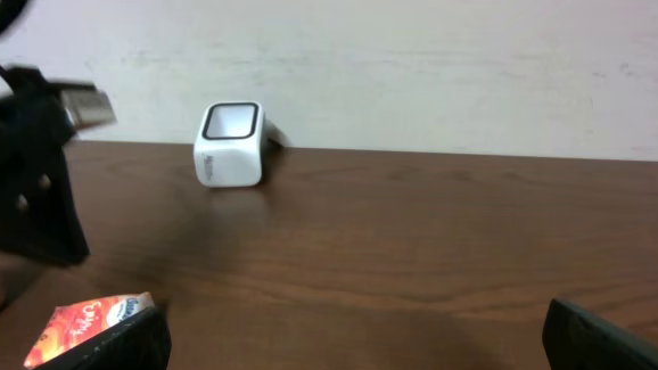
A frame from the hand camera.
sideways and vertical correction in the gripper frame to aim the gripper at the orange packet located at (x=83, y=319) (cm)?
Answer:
left: 20.2 and down: 12.1
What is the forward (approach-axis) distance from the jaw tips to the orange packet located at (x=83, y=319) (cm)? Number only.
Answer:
14.0
